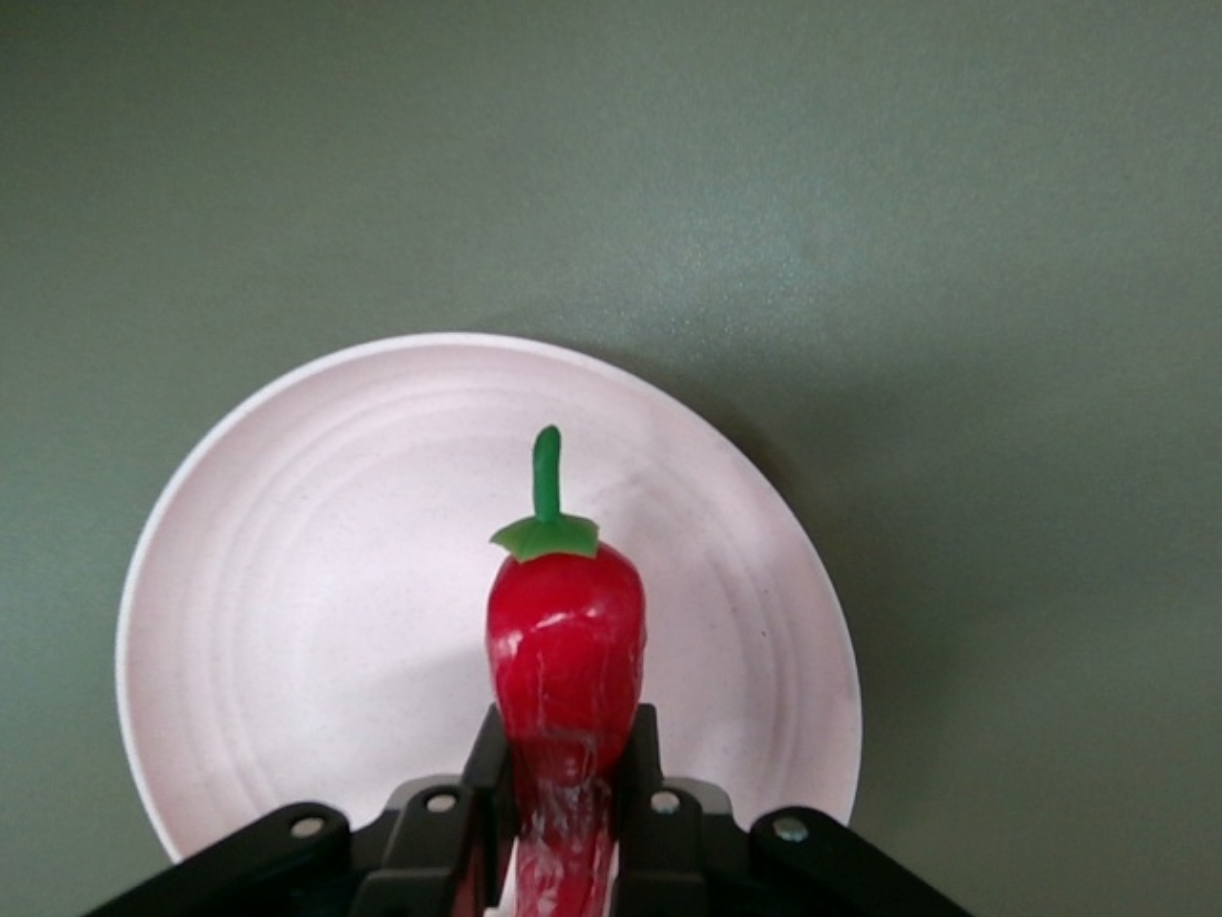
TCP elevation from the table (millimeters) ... 47
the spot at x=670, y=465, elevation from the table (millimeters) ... 15
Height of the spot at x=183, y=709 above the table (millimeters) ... 18
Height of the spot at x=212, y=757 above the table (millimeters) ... 16
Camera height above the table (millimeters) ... 199
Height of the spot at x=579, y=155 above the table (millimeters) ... 0
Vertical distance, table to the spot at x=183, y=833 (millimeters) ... 26
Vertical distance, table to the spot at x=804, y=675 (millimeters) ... 16
